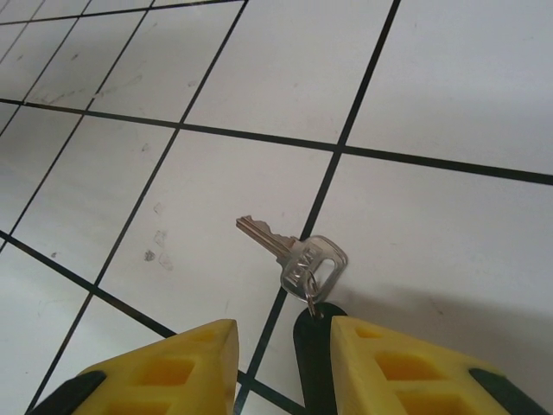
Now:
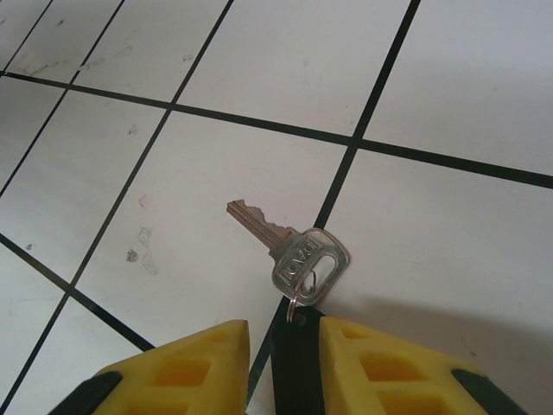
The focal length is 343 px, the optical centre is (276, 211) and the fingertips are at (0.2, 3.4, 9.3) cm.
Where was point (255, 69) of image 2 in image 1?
[252, 91]
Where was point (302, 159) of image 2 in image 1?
[295, 165]
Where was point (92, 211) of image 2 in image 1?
[111, 220]
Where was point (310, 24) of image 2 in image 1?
[298, 51]
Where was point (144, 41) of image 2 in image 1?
[153, 71]
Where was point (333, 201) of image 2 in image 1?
[322, 200]
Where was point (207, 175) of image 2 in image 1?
[214, 182]
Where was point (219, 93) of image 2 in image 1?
[222, 113]
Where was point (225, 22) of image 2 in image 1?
[224, 52]
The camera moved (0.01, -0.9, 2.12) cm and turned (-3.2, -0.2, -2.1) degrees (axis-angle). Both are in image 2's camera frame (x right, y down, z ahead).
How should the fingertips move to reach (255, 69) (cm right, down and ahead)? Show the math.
In image 1: (252, 91)
Lens distortion: small
Corrected for the turn = (252, 91) rotated by (3.2, 0.2, 2.1) degrees = (258, 68)
Shift in x = 258 − 255 = 3 px, too small to triangulate
Depth by eye ≈ 16.0 cm
Right of the camera = (x − centre x) × depth ÷ focal length = (255 − 276) × 16.0 ÷ 343 = -1.0 cm
Down from the camera = (y − centre y) × depth ÷ focal length = (69 − 211) × 16.0 ÷ 343 = -6.6 cm
Offset = (right, down, depth) − fingertips = (-1.0, -6.6, 16.0) − (0.2, 3.4, 9.3) = (-1.2, -10.0, 6.7) cm
Would closing now pinch that exact spot? no
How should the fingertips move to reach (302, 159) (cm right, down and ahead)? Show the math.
In image 1: (295, 165)
Lens distortion: small
Corrected for the turn = (295, 165) rotated by (3.2, 0.2, 2.1) degrees = (298, 146)
Shift in y = 146 − 159 = -13 px
Pixels from centre = 146 − 211 = -65 px
Depth = (focal length × move down − pixels from centre × move ahead) ÷ shift = (343 × (-0.9) − (-65) × 2.12) ÷ (-13) = (-308.7 − (-137.8)) ÷ (-13) = -170.9 ÷ (-13) = 13.1 cm
Right of the camera = (x − centre x) × depth ÷ focal length = (302 − 276) × 13.1 ÷ 343 = 1.0 cm
Down from the camera = (y − centre y) × depth ÷ focal length = (159 − 211) × 13.1 ÷ 343 = -2.0 cm
Offset = (right, down, depth) − fingertips = (1.0, -2.0, 13.1) − (0.2, 3.4, 9.3) = (0.8, -5.4, 3.8) cm
Would closing now pinch that exact spot? no
